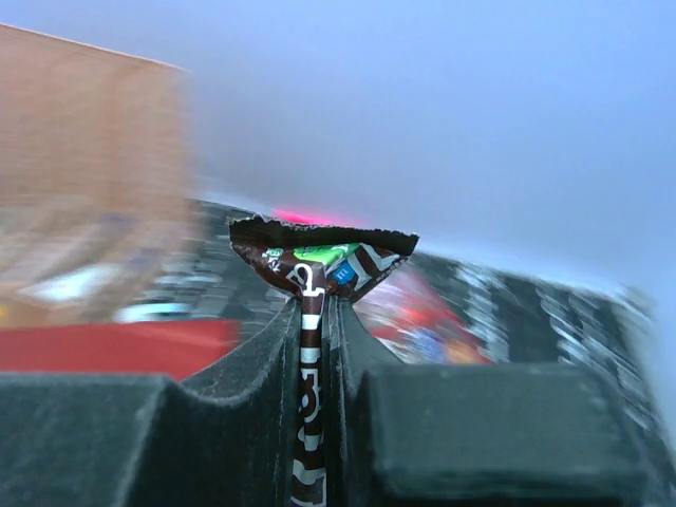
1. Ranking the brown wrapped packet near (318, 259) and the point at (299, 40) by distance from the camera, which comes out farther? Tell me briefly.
The point at (299, 40), it's more distant.
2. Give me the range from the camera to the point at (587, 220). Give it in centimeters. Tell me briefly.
The camera is 65.2 cm from the point at (587, 220).
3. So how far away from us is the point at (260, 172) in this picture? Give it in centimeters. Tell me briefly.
Roughly 74.8 cm.
